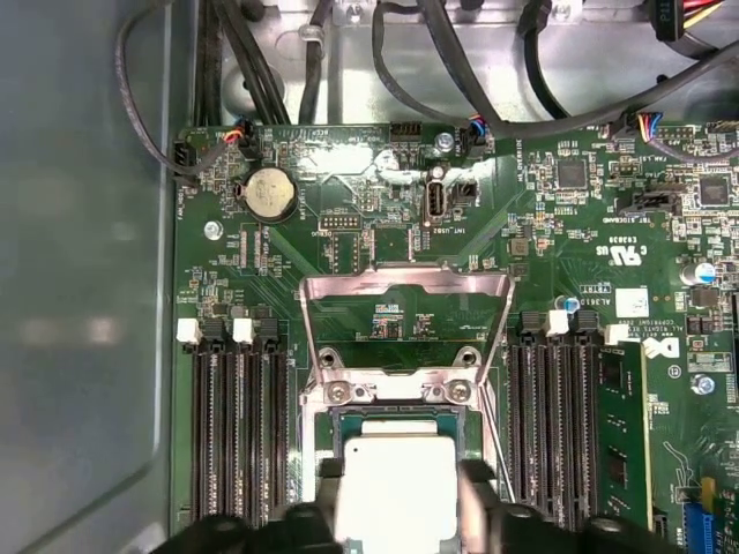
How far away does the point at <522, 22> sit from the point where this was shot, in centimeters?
20.1 centimeters
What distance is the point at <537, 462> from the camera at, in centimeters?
17.6 centimeters
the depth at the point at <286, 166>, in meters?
0.188 meters
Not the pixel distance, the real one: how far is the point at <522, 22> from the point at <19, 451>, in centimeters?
23.7 centimeters
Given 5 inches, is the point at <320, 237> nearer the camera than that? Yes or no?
No
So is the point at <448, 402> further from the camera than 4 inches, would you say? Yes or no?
Yes
